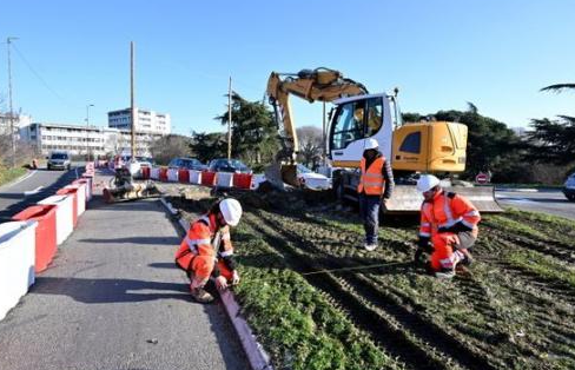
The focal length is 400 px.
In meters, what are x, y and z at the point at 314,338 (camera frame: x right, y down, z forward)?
(0.24, 1.42, 3.80)

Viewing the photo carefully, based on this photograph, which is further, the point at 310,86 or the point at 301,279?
the point at 310,86

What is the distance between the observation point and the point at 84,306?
4.75 meters

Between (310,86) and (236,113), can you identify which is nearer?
(310,86)

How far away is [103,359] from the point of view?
3544 millimetres

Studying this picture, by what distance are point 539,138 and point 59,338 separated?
125ft

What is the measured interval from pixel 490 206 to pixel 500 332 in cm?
591

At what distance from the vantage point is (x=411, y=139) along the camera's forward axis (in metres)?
8.71

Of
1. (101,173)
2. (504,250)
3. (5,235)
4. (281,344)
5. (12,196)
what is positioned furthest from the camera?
(101,173)

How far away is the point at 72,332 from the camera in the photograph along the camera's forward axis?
13.3 ft

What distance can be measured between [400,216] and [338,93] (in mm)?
4181

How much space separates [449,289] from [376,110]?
5463 mm

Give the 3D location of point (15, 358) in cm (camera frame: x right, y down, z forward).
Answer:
(-237, 151, 353)

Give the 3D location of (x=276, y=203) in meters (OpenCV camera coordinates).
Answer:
(-0.34, 0.54, 12.20)

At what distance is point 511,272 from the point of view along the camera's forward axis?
5.93 metres

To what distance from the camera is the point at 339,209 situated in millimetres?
10832

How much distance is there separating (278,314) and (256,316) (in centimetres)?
24

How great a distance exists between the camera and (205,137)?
37471 millimetres

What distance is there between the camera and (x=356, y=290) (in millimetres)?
5200

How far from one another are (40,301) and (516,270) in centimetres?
647

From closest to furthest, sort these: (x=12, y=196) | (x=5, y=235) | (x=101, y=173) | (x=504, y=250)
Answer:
(x=5, y=235) → (x=504, y=250) → (x=12, y=196) → (x=101, y=173)

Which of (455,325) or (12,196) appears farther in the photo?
(12,196)

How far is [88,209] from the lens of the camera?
12.5 metres
